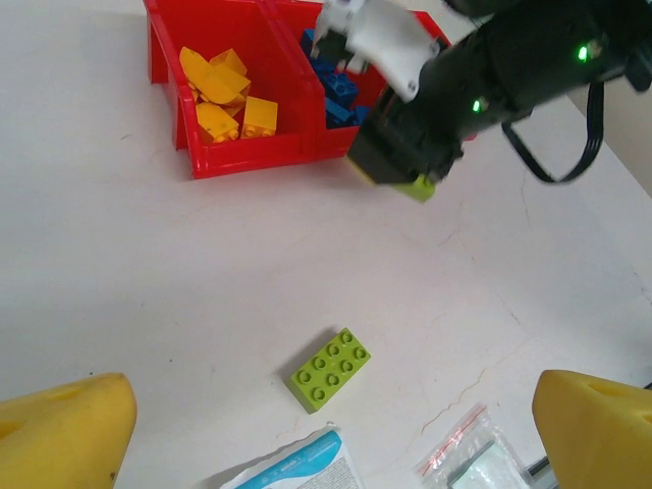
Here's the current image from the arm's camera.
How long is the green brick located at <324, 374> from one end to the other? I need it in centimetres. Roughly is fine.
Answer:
about 6 centimetres
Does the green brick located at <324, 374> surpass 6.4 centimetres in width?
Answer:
no
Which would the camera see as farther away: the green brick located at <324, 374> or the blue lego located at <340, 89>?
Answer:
the blue lego
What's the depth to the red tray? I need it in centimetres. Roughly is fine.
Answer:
about 41 centimetres
